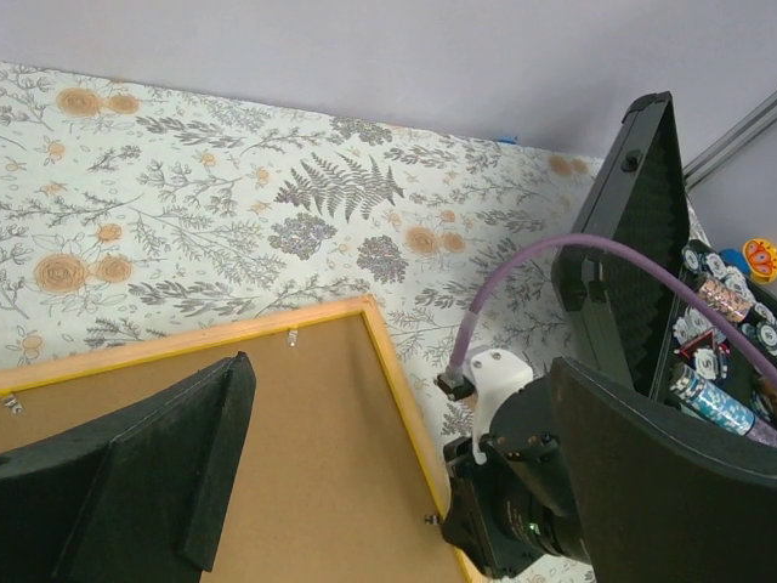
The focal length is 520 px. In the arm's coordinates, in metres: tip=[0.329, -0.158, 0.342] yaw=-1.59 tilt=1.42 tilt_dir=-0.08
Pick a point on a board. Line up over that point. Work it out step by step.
Board: pixel (342, 482)
Spot straight below the gripper: (255, 517)
Gap right in the picture ≈ 0.069 m
Gap up in the picture ≈ 0.032 m
Picture right, in the arm's axes = (cos(yaw), sin(yaw)) = (cos(-1.59), sin(-1.59)) = (-0.019, -1.000)
Picture up, in the arm's axes = (-sin(yaw), cos(yaw)) = (1.000, -0.019)
Move = gap right × picture right + gap up × picture up = 0.069 × (-0.019, -1.000) + 0.032 × (1.000, -0.019) = (0.031, -0.070) m
Goal = tip + move = (0.329, -0.158) + (0.031, -0.070) = (0.360, -0.228) m
Distance to move = √(0.031² + (-0.070)²) = 0.077 m
Lined up before the move (within 0.02 m)? 0.077 ≥ 0.02, so no
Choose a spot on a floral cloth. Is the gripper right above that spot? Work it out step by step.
Floral cloth: pixel (120, 213)
Spot straight below the gripper: (255, 517)
Gap right in the picture ≈ -0.165 m
Gap up in the picture ≈ 0.259 m
Picture right, in the arm's axes = (cos(yaw), sin(yaw)) = (cos(-1.59), sin(-1.59)) = (-0.019, -1.000)
Picture up, in the arm's axes = (-sin(yaw), cos(yaw)) = (1.000, -0.019)
Move = gap right × picture right + gap up × picture up = -0.165 × (-0.019, -1.000) + 0.259 × (1.000, -0.019) = (0.262, 0.160) m
Goal = tip + move = (0.329, -0.158) + (0.262, 0.160) = (0.591, 0.002) m
Distance to move = √(0.262² + 0.160²) = 0.307 m
Lined up (within 0.02 m)? 0.307 ≥ 0.02, so no
